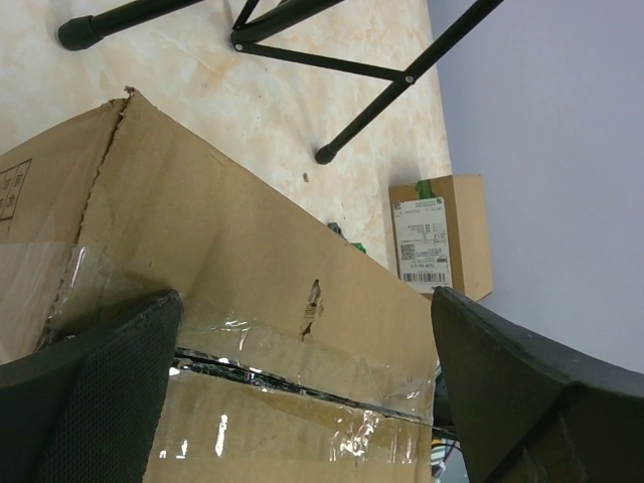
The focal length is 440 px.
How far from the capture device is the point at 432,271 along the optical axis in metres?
0.601

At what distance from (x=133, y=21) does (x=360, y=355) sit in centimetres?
25.0

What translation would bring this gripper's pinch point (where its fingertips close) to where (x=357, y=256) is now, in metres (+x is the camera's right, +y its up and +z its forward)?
(0.024, 0.012, 0.078)

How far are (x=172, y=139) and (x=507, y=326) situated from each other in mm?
116

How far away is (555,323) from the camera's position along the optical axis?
83.3 cm

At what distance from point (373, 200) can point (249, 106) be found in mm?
240

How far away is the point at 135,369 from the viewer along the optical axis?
0.108 m

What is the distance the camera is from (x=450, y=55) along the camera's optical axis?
0.827m

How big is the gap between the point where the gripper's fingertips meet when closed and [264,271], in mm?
33

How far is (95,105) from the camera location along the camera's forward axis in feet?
0.982

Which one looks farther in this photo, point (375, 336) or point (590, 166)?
point (590, 166)

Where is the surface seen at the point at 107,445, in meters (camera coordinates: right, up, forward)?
(-0.047, -0.044, 0.092)

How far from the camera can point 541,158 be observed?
778mm

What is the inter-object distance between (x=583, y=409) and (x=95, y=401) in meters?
0.090

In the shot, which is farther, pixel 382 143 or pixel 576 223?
pixel 576 223

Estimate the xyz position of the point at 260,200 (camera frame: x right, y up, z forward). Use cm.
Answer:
(-2.5, 1.6, 17.3)

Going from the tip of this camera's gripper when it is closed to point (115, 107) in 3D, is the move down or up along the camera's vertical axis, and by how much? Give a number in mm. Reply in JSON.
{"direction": "up", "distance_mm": 61}

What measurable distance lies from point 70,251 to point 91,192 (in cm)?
1.8

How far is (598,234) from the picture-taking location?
75.5 cm

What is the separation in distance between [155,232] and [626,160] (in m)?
0.795

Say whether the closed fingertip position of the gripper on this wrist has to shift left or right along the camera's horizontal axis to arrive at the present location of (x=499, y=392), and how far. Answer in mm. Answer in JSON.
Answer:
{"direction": "right", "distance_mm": 45}

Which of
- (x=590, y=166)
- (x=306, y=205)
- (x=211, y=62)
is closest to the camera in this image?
(x=211, y=62)

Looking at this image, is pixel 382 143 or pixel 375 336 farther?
pixel 382 143

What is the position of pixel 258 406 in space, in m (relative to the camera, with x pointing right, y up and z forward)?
(-0.025, -0.065, 0.171)

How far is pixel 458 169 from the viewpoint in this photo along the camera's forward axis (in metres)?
0.867

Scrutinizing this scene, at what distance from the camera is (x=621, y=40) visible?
67.7 cm

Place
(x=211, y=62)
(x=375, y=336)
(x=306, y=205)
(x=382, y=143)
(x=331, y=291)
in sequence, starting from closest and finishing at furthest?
(x=331, y=291)
(x=375, y=336)
(x=211, y=62)
(x=306, y=205)
(x=382, y=143)
